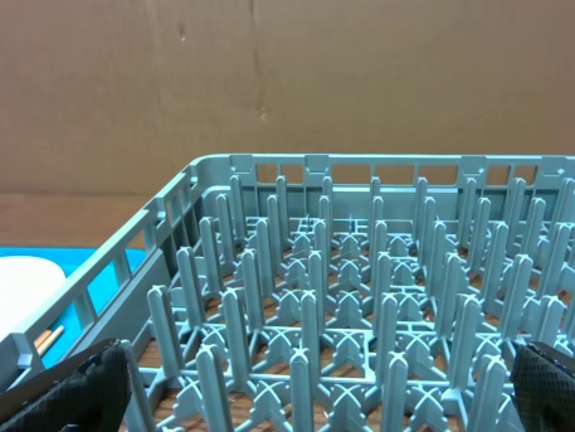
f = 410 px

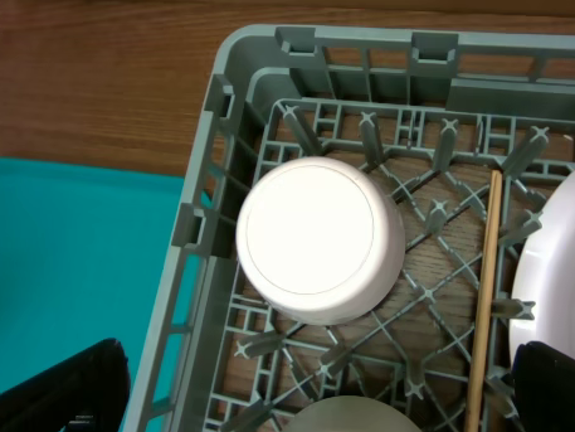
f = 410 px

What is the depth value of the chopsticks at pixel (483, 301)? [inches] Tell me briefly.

The depth is 10.8 inches.

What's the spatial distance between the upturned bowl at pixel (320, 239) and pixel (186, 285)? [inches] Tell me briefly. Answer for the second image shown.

It's about 5.0 inches.

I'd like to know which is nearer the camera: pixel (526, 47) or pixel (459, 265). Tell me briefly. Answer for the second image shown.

Pixel (526, 47) is in front.

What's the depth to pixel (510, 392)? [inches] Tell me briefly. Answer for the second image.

10.0 inches, roughly.

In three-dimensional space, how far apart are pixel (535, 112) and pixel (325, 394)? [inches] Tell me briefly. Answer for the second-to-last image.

Around 19.1 inches.

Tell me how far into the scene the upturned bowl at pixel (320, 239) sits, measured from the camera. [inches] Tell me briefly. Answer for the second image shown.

Close to 9.9 inches.

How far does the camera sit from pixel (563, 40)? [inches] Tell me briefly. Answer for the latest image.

Estimated at 9.0 inches.

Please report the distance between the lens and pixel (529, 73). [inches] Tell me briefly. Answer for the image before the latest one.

Roughly 20.3 inches from the viewpoint.

